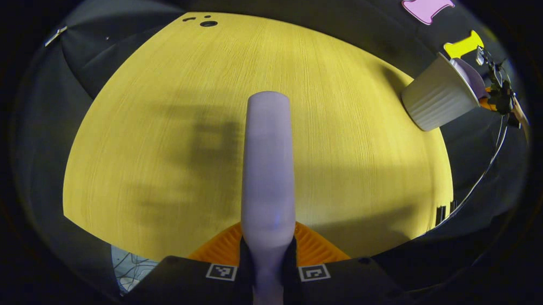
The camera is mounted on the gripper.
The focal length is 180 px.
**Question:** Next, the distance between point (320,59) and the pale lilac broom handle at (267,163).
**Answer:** Roughly 14 in in a straight line.

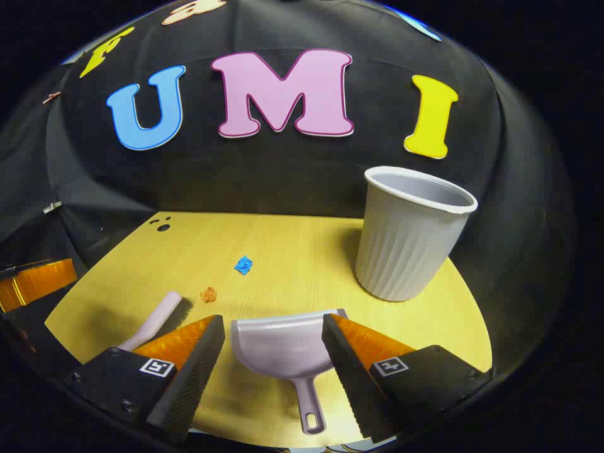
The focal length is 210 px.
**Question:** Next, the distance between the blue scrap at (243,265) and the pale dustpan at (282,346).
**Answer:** Roughly 9 in in a straight line.

